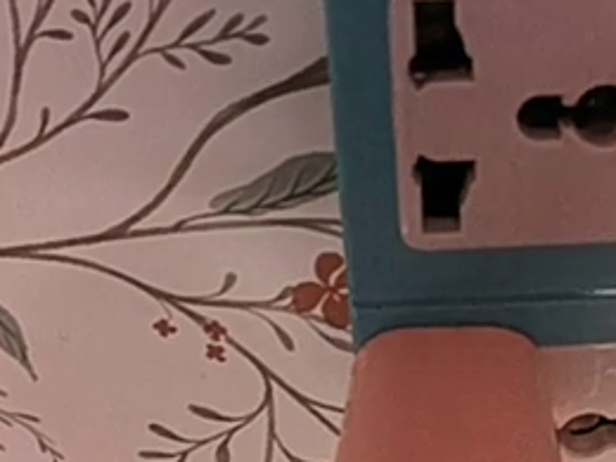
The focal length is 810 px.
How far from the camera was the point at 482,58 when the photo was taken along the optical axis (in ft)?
0.299

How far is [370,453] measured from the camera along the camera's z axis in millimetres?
89

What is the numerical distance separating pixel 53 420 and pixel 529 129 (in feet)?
0.393

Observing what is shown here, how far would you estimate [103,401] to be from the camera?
16.1cm

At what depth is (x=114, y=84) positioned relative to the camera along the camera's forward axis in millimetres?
131

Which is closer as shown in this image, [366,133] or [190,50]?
[366,133]

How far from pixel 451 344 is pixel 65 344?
8.4 centimetres

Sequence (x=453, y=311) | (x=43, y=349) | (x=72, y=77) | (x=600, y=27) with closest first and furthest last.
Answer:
(x=600, y=27) → (x=453, y=311) → (x=72, y=77) → (x=43, y=349)

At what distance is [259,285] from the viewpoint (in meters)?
0.144

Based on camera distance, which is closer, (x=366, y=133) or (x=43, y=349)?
(x=366, y=133)

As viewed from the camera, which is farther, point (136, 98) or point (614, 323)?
point (136, 98)

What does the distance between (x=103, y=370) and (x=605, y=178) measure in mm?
105

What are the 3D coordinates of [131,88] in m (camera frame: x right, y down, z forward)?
(-0.029, -0.023, 0.130)

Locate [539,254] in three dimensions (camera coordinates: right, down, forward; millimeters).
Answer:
(30, 3, 102)

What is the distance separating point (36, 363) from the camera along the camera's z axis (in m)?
0.159

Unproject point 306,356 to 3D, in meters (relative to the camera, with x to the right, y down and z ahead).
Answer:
(0.000, 0.023, 0.149)

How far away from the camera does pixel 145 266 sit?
0.476 feet

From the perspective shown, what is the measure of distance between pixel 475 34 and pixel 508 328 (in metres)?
0.041

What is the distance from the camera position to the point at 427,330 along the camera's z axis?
0.358 feet

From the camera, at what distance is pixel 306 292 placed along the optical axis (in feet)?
0.469

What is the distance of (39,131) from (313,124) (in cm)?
4.9

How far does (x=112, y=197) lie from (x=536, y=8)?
0.270 feet

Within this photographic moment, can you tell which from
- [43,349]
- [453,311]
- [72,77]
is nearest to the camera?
[453,311]
